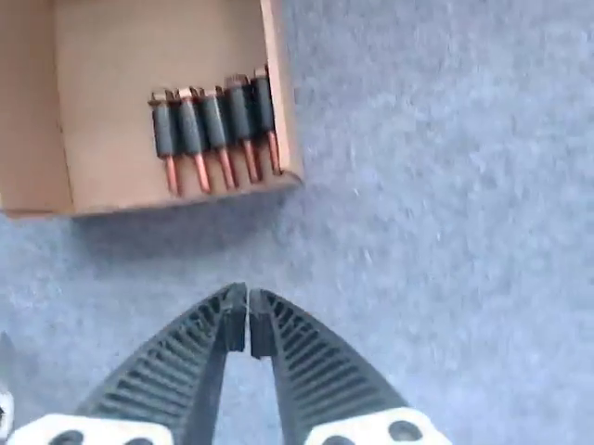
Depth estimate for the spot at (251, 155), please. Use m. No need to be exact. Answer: 0.29 m
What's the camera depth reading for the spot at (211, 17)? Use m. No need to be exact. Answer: 0.31 m
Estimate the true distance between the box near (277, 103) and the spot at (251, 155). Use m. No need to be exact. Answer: 0.07 m
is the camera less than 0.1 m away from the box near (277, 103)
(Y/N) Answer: N
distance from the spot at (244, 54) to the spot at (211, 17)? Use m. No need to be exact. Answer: 0.04 m
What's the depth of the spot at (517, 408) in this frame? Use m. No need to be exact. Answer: 0.26 m
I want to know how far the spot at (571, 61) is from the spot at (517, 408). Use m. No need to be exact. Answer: 0.22 m
